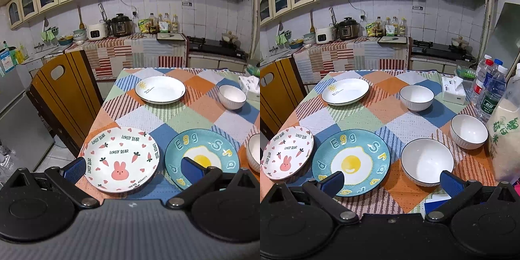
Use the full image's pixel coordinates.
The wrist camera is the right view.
| d(the bunny plate near (287, 151), the white sun plate near (345, 91)) | 13.7 inches |
| d(the checked tablecloth near (361, 118), the blue egg plate near (352, 161)) | 6.8 inches |
| d(the large rice bag near (518, 138), the tissue box near (452, 90)) | 13.1 inches |
| d(pixel (368, 119), pixel (329, 132)) | 5.4 inches |
| d(pixel (392, 62), pixel (385, 180)) | 52.6 inches |
